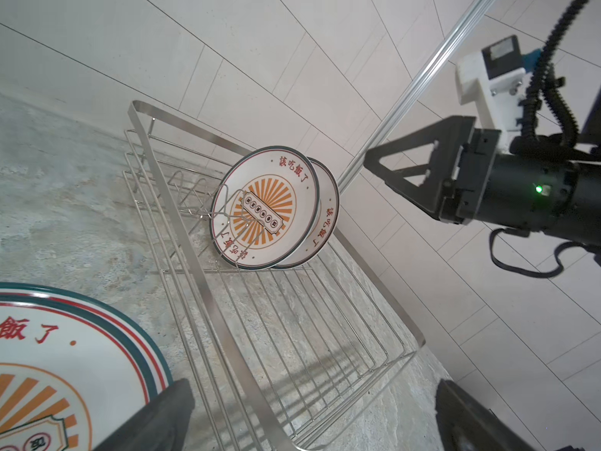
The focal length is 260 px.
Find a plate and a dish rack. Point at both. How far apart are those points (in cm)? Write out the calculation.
Plate: pixel (267, 196), depth ≈ 38.9 cm
Dish rack: pixel (298, 341), depth ≈ 37.7 cm
Offset across the image ≈ 20.7 cm
Depth offset = 38.9 − 37.7 = 1.2 cm
Straight-line distance = √(offset across the image² + depth offset²) = √(20.7² + 1.2²) = 20.7 cm
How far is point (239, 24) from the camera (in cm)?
46.0
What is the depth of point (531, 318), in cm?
61.6
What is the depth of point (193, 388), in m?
0.243
